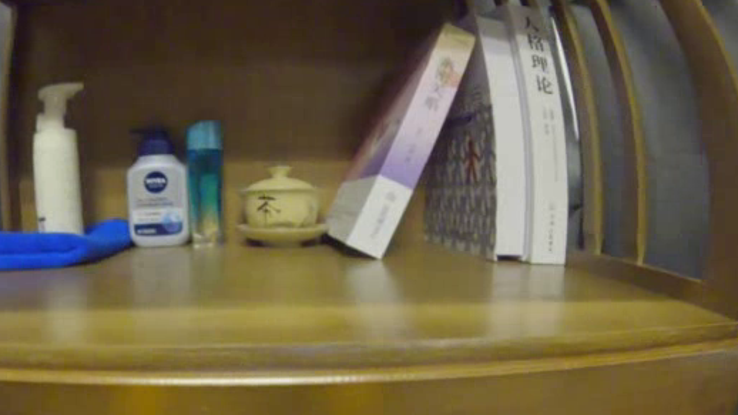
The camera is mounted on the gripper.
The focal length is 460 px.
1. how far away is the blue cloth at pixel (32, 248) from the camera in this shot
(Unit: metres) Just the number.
0.287
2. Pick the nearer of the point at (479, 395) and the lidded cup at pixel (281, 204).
point at (479, 395)
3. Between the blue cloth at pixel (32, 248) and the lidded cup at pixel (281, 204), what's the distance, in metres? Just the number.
0.218
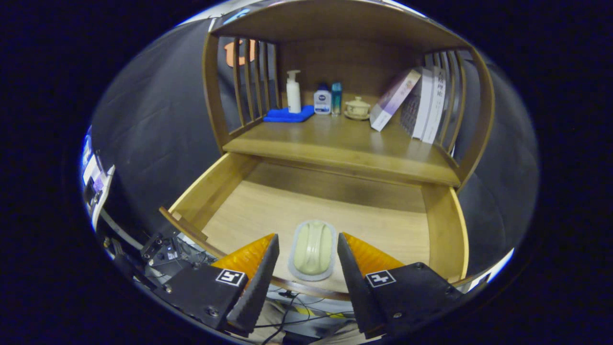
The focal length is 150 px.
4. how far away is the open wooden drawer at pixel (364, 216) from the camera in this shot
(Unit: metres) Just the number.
0.302
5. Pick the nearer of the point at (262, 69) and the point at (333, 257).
point at (333, 257)
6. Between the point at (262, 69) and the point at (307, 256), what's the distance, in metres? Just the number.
0.590
